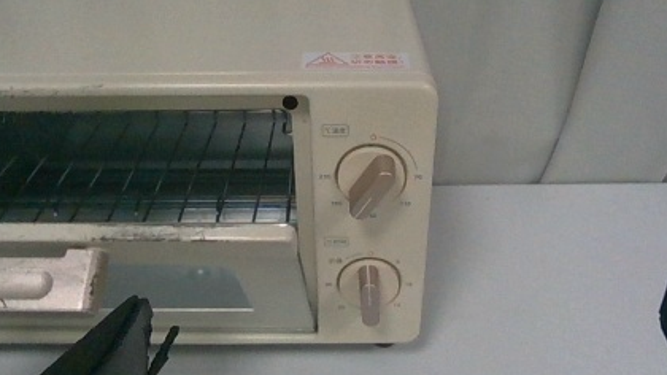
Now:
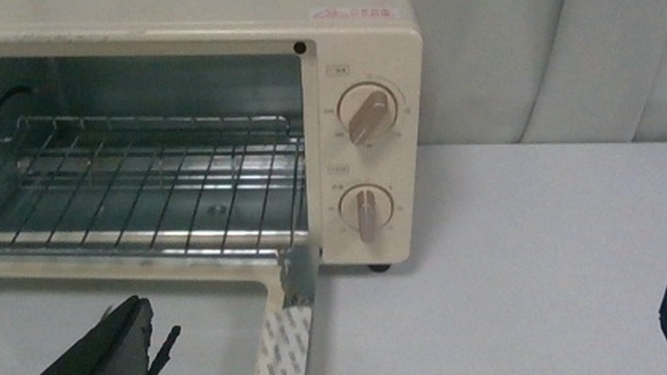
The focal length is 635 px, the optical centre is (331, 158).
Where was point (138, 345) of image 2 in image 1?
on the gripper
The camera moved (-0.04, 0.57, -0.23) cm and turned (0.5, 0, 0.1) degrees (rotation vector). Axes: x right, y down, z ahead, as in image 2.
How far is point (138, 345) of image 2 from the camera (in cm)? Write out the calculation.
Match in image 1: it moves with the camera, so can't triangulate
Depth by eye ≈ 9.5 cm
